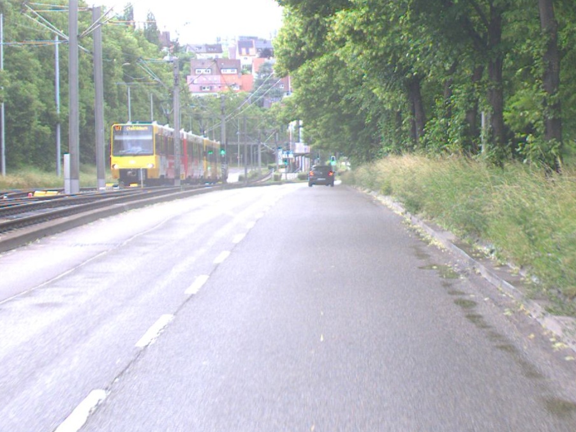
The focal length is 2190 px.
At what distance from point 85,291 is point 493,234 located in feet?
32.2

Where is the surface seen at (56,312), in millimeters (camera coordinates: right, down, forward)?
(-2006, 832, 19029)

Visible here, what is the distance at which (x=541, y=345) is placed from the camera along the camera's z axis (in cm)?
1635

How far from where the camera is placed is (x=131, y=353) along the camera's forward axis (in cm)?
1537

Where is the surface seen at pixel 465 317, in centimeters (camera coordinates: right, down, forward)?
(152, 86, 1873)

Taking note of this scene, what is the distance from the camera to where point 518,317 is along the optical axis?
19.2 metres

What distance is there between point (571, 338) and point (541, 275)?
19.3 ft

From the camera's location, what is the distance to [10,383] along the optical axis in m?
13.4

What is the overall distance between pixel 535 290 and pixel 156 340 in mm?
5217

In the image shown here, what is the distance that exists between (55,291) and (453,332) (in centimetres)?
566

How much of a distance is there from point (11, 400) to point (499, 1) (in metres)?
32.5

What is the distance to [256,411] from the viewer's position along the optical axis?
39.8ft

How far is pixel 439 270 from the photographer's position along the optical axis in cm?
2578

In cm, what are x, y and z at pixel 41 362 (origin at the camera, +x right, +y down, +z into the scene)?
(-166, 98, 1476)

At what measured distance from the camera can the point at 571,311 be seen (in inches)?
700

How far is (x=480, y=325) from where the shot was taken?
714 inches

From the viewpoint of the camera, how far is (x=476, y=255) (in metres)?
28.8
